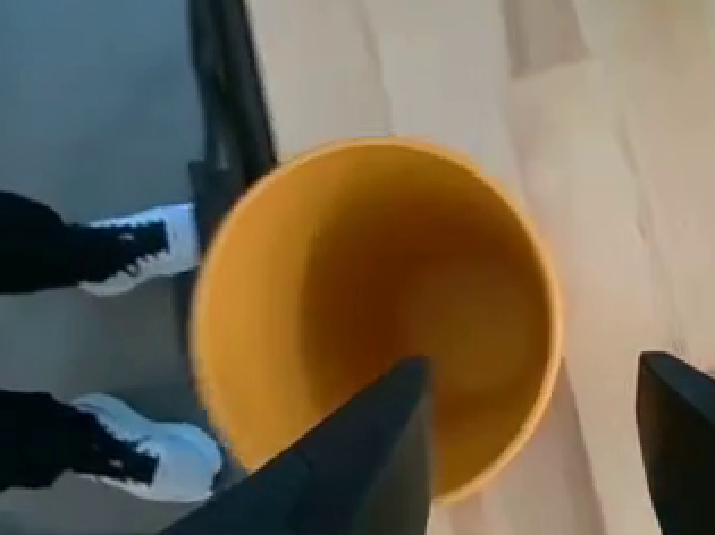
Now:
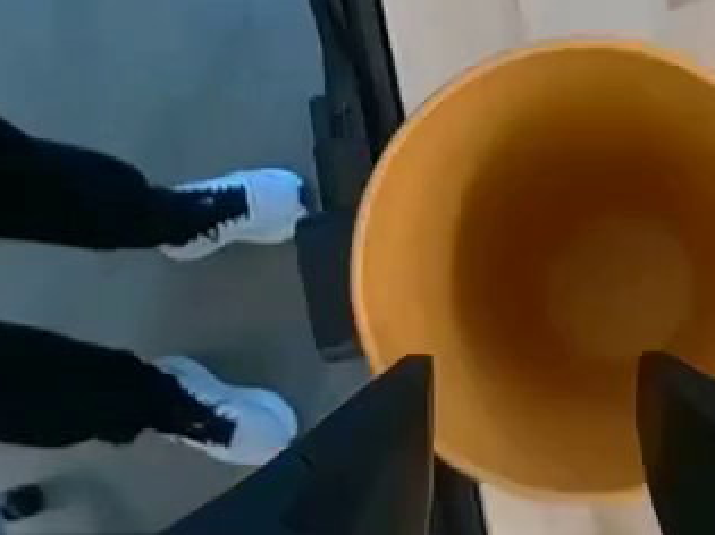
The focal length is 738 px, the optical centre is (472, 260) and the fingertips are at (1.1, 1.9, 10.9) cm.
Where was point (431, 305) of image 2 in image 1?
[277, 356]
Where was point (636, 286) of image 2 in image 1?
[482, 326]
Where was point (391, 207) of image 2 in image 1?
[233, 272]
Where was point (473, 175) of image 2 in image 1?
[313, 240]
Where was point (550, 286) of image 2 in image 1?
[407, 328]
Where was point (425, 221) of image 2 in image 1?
[268, 282]
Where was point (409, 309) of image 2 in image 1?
[254, 362]
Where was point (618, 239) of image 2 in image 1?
[465, 285]
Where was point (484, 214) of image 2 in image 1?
[328, 272]
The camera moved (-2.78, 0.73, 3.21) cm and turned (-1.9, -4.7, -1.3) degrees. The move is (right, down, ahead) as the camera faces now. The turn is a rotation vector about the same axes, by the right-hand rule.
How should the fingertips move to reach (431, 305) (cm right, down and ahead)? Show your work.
Match in image 1: (277, 356)
Lens distortion: small
With the camera's turn undone = (277, 356) rotated by (1.9, 4.7, 1.3) degrees = (339, 326)
Parallax in x = 339 - 431 = -92 px
Pixels from centre = 339 - 472 = -133 px
Depth = (focal length × move right - pixels from centre × move ahead) / parallax = (738 × (-2.78) - (-133) × 3.21) / (-92) = (-2051.64 - (-426.93)) / (-92) = -1624.71 / (-92) = 17.7 cm
Right of the camera = (x - centre x) × depth / focal length = (431 - 472) × 17.7 / 738 = -1.0 cm
Down from the camera = (y - centre y) × depth / focal length = (305 - 260) × 17.7 / 738 = 1.1 cm
Offset = (right, down, depth) - fingertips = (-1.0, 1.1, 17.7) - (1.1, 1.9, 10.9) = (-2.1, -0.8, 6.8) cm
If I closed now, would that point be between the fingertips? no
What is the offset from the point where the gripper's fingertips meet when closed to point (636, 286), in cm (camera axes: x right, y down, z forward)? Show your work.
Match in image 1: (482, 326)
Lens distortion: small
With the camera's turn undone = (482, 326) rotated by (1.9, 4.7, 1.3) degrees = (541, 303)
Parallax in x = 541 - 636 = -95 px
Pixels from centre = 541 - 472 = 69 px
Depth = (focal length × move right - pixels from centre × move ahead) / parallax = (738 × (-2.78) - 69 × 3.21) / (-95) = (-2051.64 - 221.49) / (-95) = -2273.13 / (-95) = 23.9 cm
Right of the camera = (x - centre x) × depth / focal length = (636 - 472) × 23.9 / 738 = 5.3 cm
Down from the camera = (y - centre y) × depth / focal length = (286 - 260) × 23.9 / 738 = 0.8 cm
Offset = (right, down, depth) - fingertips = (5.3, 0.8, 23.9) - (1.1, 1.9, 10.9) = (4.2, -1.1, 13.0) cm
If I closed now, would that point be between the fingertips? no
